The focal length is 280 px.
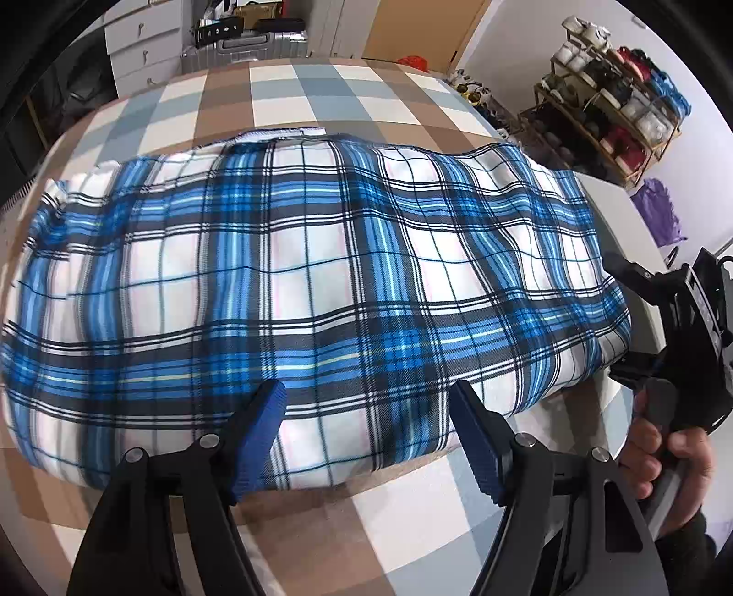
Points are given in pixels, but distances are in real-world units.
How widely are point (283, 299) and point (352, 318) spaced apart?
0.034m

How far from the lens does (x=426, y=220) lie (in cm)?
16.9

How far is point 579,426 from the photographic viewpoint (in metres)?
0.182

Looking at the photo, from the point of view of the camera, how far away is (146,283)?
115 mm

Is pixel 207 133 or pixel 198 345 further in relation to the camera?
pixel 207 133

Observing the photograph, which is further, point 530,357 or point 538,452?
point 530,357

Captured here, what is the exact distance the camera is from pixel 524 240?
18.4 cm

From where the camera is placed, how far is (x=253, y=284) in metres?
0.128

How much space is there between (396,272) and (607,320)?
0.726 feet

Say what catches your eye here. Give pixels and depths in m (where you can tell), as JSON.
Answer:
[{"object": "checked table cover", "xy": [275, 92], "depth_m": 0.226}, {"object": "shoe rack", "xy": [609, 106]}, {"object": "suitcase", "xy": [248, 46]}, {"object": "purple bag", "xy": [660, 211]}]

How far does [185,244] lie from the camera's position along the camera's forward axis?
0.411ft

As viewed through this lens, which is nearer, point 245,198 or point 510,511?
point 510,511

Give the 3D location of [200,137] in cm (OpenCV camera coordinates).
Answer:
(-13.9, -15.1, 17.9)

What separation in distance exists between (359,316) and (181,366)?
8.9 cm

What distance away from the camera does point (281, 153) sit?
0.150 metres

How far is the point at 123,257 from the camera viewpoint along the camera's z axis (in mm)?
110

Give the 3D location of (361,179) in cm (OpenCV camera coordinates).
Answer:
(-0.1, -7.9, 15.5)

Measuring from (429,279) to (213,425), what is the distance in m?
0.130
